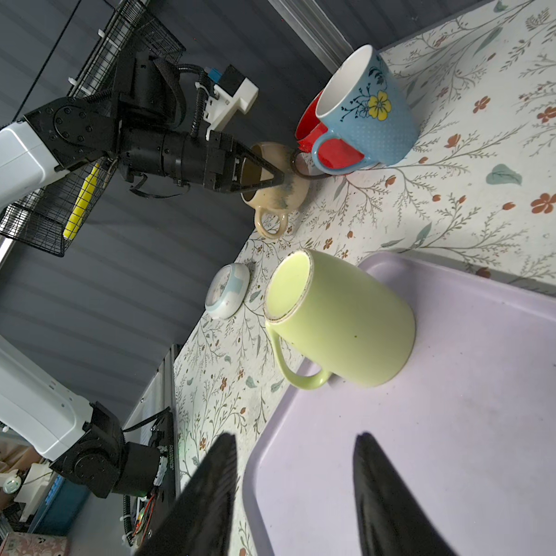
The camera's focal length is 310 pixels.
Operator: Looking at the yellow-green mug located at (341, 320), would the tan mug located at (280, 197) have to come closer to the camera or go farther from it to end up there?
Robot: closer
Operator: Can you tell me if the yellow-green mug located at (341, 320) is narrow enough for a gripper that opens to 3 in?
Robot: no
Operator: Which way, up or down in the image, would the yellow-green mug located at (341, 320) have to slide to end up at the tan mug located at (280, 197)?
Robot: up
